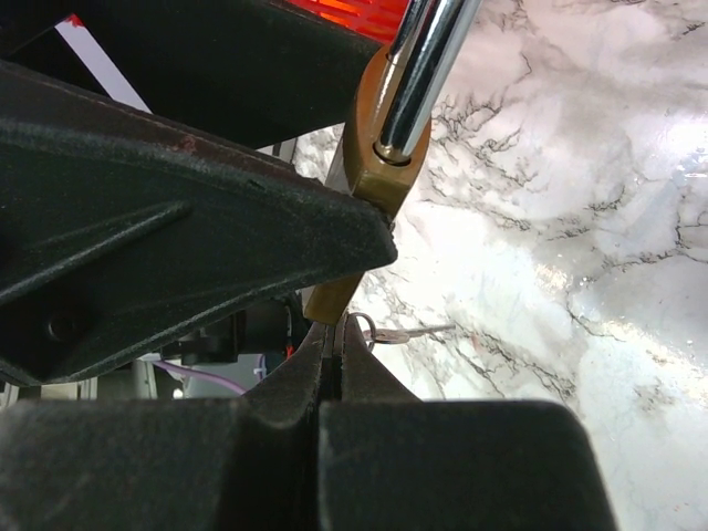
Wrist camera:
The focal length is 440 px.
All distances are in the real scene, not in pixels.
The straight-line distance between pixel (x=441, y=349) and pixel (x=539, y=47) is 204 mm.
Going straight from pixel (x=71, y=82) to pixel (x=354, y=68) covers 79 mm.
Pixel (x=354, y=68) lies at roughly 113 mm from the camera.
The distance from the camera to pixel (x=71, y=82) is 119 mm.
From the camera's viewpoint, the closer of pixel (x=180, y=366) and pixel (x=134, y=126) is pixel (x=134, y=126).
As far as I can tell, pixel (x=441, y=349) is 311 mm from the camera.
